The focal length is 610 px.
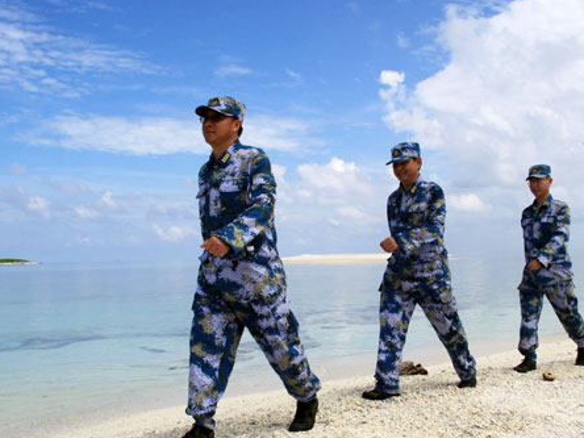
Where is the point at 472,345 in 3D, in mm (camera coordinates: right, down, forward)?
(3174, 2218, 10412)

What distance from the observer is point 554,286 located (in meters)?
6.65

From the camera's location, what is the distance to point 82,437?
529 centimetres

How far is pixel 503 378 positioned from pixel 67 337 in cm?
960

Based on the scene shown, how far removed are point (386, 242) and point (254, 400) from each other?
2579 mm

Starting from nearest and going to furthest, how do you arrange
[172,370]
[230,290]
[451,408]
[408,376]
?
1. [230,290]
2. [451,408]
3. [408,376]
4. [172,370]

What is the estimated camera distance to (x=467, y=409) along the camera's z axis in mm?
4444

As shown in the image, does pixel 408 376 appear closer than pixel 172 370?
Yes

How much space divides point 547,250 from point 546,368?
1375mm

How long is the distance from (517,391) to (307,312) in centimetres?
1107

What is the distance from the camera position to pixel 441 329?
530 centimetres

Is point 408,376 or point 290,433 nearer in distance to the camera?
point 290,433

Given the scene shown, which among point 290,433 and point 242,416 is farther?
point 242,416

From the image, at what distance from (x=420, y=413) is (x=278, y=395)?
8.26 feet

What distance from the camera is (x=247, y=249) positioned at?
3778mm

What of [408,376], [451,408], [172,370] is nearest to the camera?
[451,408]

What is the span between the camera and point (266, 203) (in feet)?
12.7

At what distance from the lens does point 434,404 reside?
184 inches

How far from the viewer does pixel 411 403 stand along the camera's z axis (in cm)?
485

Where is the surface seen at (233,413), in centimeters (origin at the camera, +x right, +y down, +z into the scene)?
(-53, 178, 550)

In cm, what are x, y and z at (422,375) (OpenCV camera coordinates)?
(145, 174, 660)

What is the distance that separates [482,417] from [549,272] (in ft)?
9.89

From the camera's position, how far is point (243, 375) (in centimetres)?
826
